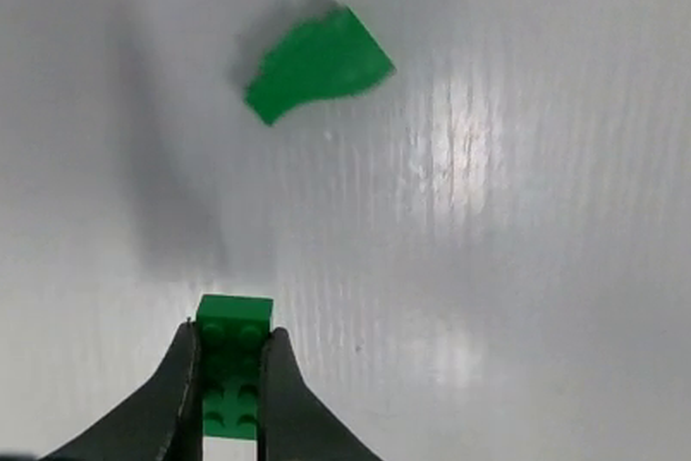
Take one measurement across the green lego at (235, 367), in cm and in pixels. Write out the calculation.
Real size: about 1.1 cm
Edge pixels: (199, 364), (259, 369)
Size in pixels = sqrt((259 - 199)^2 + (369 - 364)^2) = 60 px
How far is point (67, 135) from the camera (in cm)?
18.5
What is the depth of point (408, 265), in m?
0.201
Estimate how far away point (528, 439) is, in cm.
22.3
